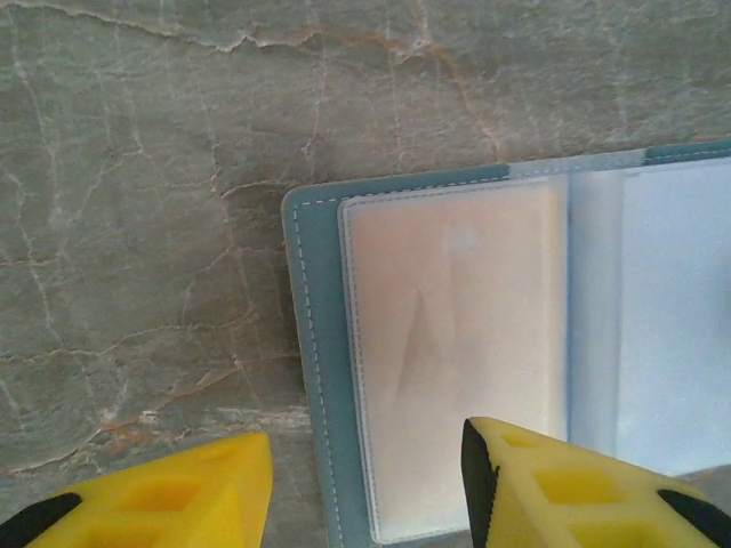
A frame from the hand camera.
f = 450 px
<question>At what distance from the camera does the surface at (246,185) appear (mm)? No need to be exact. Number only.</question>
<answer>109</answer>
<question>How far back from the lens is the surface at (379,322) (mm)? No need to be exact. Number only.</question>
<answer>122</answer>
<question>Does the surface at (447,39) fall at a range of less than 60 mm from the camera?</question>
<answer>no</answer>
<question>Judging by depth only, is the surface at (122,204) nearer to the viewer than the surface at (639,263)?</question>
<answer>yes</answer>
<question>If I'm looking through this camera, how far away is the surface at (493,65) (mm)? No need to be exact. Number only.</question>
<answer>113</answer>
<question>What's the length of the vector from the surface at (379,322) to the surface at (493,65) (mm)? No need to be exact. Number only.</question>
<answer>72</answer>
